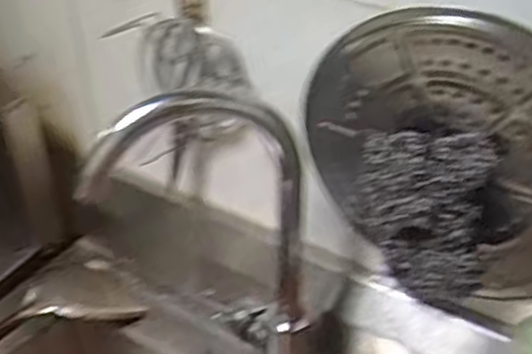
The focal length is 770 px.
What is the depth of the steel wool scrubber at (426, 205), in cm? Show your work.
Edges: (426, 131), (426, 300)
Real size ≈ 13.8 cm
Size in the image = 300 − 131 = 169 px
Depth = focal length × real size ÷ size in the image = 770 × 13.8 ÷ 169 = 62.9 cm
